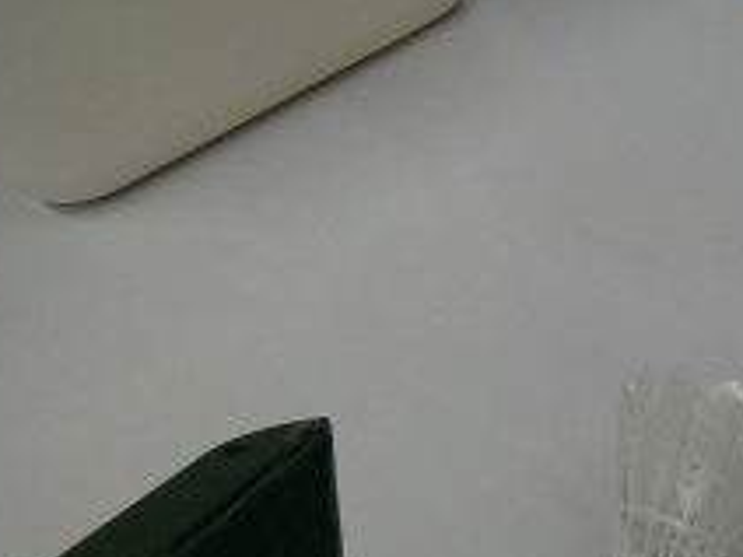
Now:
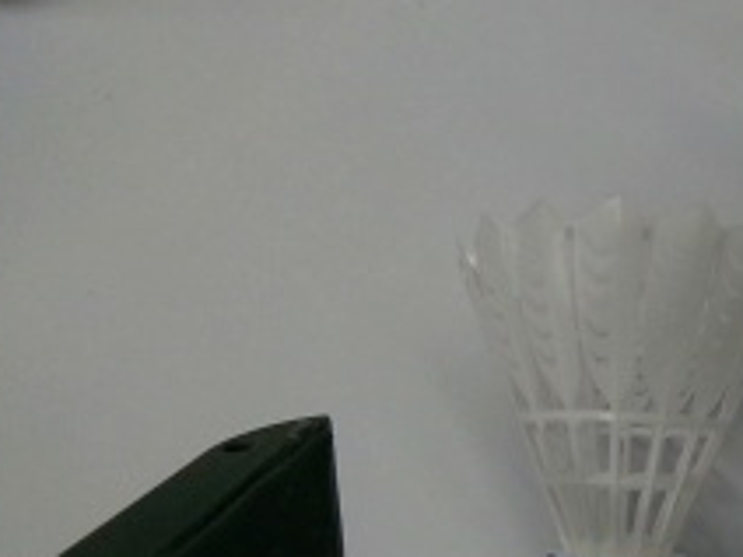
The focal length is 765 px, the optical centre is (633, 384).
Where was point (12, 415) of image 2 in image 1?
[47, 525]
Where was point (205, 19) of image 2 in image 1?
[241, 228]
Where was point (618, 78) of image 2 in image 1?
[564, 281]
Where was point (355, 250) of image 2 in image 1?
[357, 398]
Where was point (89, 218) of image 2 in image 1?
[131, 372]
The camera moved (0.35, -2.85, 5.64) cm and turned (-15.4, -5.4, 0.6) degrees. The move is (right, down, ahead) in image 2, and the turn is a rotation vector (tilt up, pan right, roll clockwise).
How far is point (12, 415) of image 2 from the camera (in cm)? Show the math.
In image 1: (47, 525)
Lens distortion: small
Corrected for the turn = (47, 525) rotated by (15.4, 5.4, -0.6) degrees = (161, 321)
Shift in x = 161 − 12 = 149 px
Pixels from centre = 161 − 633 = -472 px
Depth = (focal length × move right − pixels from centre × move ahead) / shift = (765 × 0.35 − (-472) × 5.64) / 149 = (267.75 − (-2662.08)) / 149 = 2929.83 / 149 = 19.7 cm
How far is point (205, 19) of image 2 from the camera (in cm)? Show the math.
In image 1: (241, 228)
Lens distortion: small
Corrected for the turn = (241, 228) rotated by (15.4, 5.4, -0.6) degrees = (294, 12)
Shift in x = 294 − 205 = 89 px
Pixels from centre = 294 − 633 = -339 px
Depth = (focal length × move right − pixels from centre × move ahead) / shift = (765 × 0.35 − (-339) × 5.64) / 89 = (267.75 − (-1911.96)) / 89 = 2179.71 / 89 = 24.5 cm
